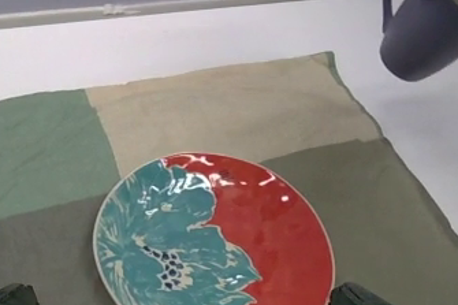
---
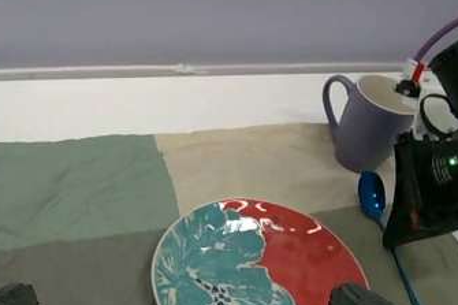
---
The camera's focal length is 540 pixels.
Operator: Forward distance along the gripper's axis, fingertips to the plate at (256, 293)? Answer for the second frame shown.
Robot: 19.6 cm
